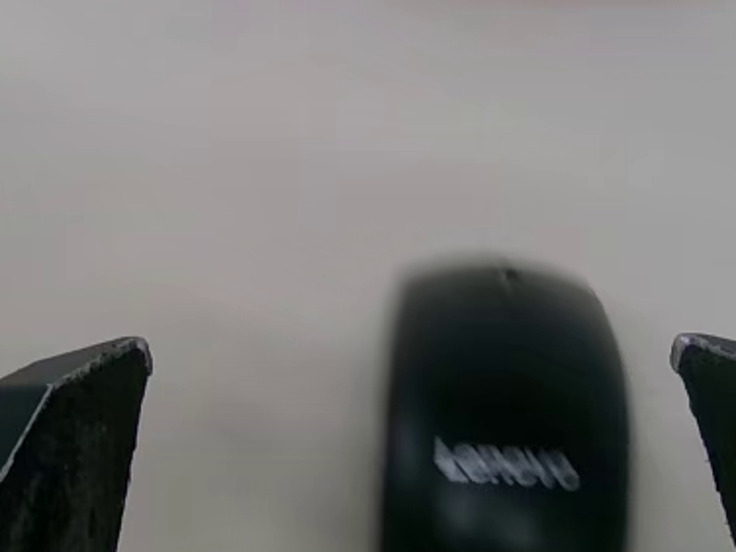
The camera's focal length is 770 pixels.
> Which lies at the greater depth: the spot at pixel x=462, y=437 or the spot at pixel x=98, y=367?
the spot at pixel x=462, y=437
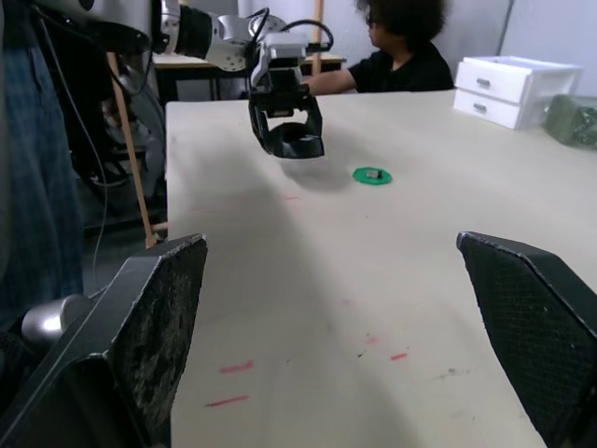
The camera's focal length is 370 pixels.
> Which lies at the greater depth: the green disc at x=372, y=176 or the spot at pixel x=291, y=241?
the green disc at x=372, y=176
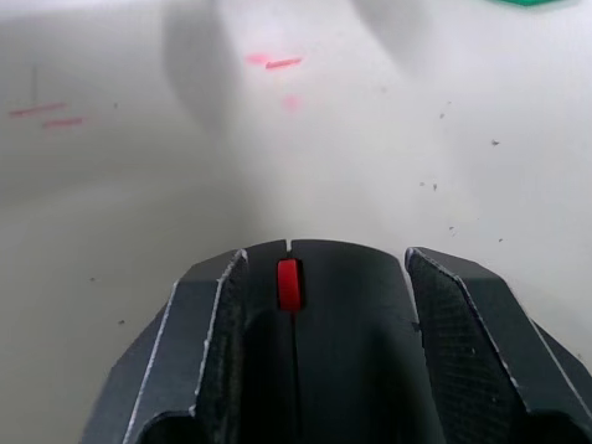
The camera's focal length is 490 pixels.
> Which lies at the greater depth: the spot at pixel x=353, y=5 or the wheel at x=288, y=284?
the spot at pixel x=353, y=5
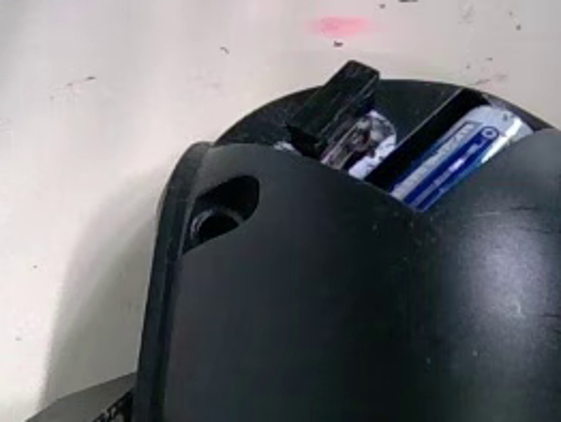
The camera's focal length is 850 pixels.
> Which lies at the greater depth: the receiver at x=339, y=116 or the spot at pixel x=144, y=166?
the spot at pixel x=144, y=166
